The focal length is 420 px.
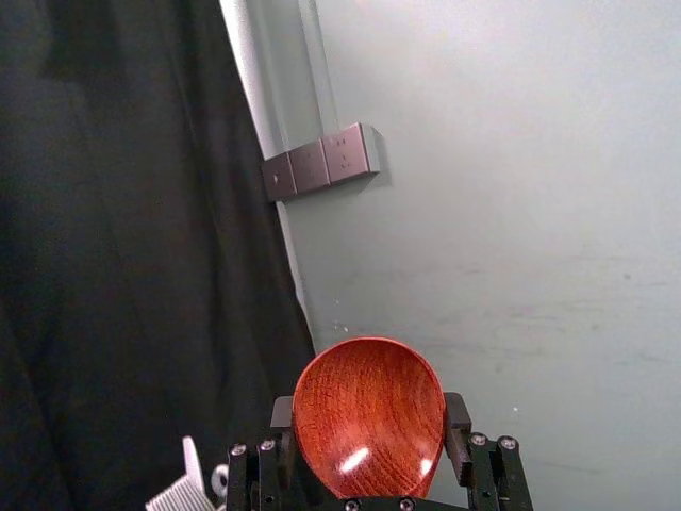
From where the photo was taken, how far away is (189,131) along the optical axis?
0.818 m

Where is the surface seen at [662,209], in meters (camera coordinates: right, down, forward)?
(0.409, -0.060, 0.526)

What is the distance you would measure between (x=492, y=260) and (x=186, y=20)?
736mm

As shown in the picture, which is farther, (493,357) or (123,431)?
(123,431)

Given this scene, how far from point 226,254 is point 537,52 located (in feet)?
2.105

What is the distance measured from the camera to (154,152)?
78.0 cm

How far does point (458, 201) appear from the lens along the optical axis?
68.0 cm

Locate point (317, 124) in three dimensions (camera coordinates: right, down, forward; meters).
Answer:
(-0.043, -0.256, 0.807)

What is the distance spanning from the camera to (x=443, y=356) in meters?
0.748

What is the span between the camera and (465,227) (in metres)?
0.681

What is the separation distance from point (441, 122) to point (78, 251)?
25.27 inches

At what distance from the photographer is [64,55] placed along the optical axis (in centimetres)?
70.5

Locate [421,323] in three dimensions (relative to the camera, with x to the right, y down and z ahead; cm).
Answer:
(14.9, 12.1, 76.1)

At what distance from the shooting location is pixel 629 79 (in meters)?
0.521

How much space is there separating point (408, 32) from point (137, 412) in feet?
2.656

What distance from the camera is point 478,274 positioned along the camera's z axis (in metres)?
0.683

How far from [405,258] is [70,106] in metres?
0.634

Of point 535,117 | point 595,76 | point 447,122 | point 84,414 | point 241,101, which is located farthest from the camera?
point 241,101

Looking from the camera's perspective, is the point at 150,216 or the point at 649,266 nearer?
the point at 649,266

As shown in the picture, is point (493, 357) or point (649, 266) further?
point (493, 357)

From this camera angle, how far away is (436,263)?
2.370 feet

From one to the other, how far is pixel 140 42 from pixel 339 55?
37.3 cm

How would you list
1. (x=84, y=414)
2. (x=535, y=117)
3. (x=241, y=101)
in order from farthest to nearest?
1. (x=241, y=101)
2. (x=84, y=414)
3. (x=535, y=117)
